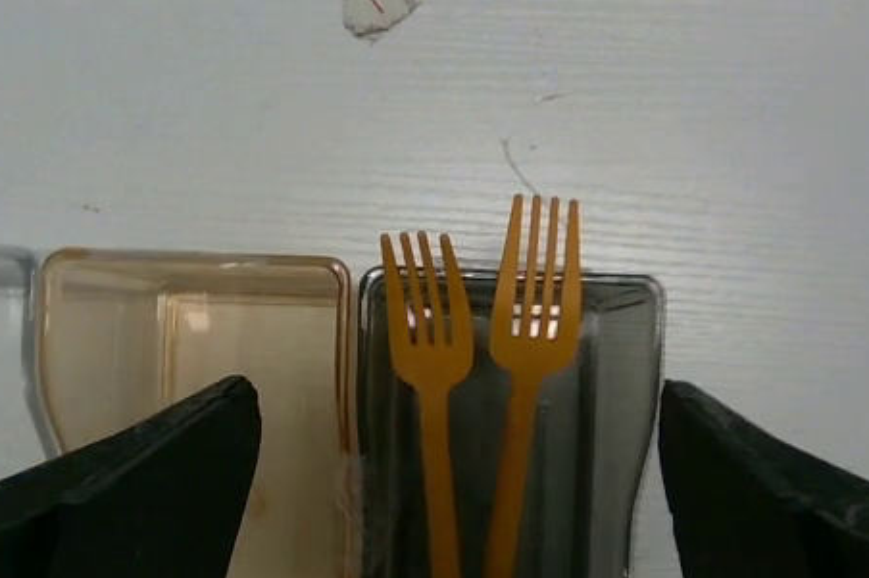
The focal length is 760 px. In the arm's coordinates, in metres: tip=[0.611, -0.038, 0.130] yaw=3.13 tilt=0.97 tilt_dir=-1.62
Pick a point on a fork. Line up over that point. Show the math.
Fork: pixel (531, 342)
Going straight down, the gripper lands at: (454, 391)
Offset right in the image: about 0.021 m
Offset up in the image: about 0.013 m
Image right, in the arm's axes = (cos(yaw), sin(yaw)) = (cos(3.13), sin(3.13)) = (-1.000, 0.012)
Image up, in the arm's axes = (-sin(yaw), cos(yaw)) = (-0.012, -1.000)
Move = offset right * image right + offset up * image up = 0.021 * (-1.000, 0.012) + 0.013 * (-0.012, -1.000) = (-0.021, -0.013) m
Goal = tip + move = (0.611, -0.038) + (-0.021, -0.013) = (0.590, -0.051) m
Length of the move = sqrt((-0.021)^2 + (-0.013)^2) = 0.025 m
Lined up already (within 0.02 m)? 0.025 >= 0.02, so no
